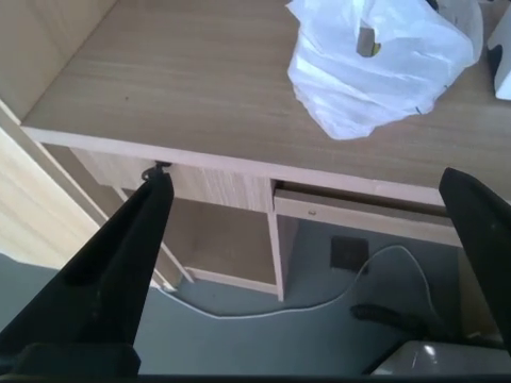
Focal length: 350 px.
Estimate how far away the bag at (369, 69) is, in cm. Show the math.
Actual size ≈ 18.0 cm
Edge pixels: (289, 69), (463, 69)
Size in pixels = 463 − 289 = 174 px
Depth = focal length × actual size / size in pixels = 350 × 18.0 / 174 = 36.2 cm
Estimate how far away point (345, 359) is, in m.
0.935
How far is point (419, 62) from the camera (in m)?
0.340
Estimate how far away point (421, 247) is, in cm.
109.7
